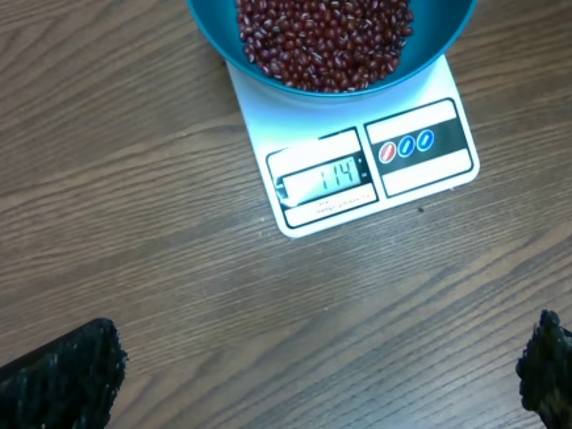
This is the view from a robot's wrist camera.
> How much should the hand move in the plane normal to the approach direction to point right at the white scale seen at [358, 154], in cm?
1.9 cm to the right, 3.6 cm down
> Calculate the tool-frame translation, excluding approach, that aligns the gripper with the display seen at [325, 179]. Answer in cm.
0.4 cm to the left, 5.2 cm down
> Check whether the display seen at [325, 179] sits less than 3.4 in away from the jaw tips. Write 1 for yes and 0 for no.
0
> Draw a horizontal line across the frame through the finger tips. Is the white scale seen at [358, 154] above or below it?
Above
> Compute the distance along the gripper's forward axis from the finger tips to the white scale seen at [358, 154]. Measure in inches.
About 8.4 in
